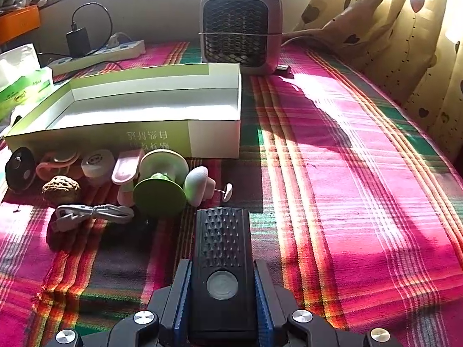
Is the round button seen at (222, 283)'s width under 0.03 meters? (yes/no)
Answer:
yes
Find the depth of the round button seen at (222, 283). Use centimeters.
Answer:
10 centimeters
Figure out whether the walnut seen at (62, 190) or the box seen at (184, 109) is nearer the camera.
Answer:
the walnut
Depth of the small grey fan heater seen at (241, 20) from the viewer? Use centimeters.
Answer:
28 centimeters
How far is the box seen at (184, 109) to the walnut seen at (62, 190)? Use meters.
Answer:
0.16 meters
